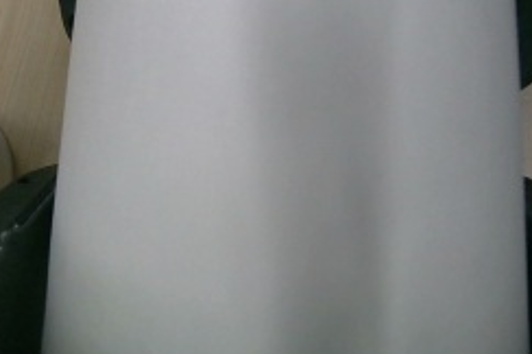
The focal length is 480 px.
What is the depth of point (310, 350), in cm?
5.5
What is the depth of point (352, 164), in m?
0.054
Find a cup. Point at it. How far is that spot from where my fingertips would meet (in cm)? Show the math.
Where the fingertips would meet: pixel (260, 189), depth: about 11.4 cm
Cup: pixel (286, 158), depth: about 5.4 cm
Ahead = object depth - fingertip depth = 5.4 - 11.4 = -6.0 cm
Right of the fingertips: about -0.2 cm
Down from the fingertips: about -0.7 cm
Straight-line distance = sqrt(ahead^2 + right^2 + down^2) = sqrt((-6.0)^2 + (-0.2)^2 + (-0.7)^2) = 6.0 cm
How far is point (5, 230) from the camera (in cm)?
7.2
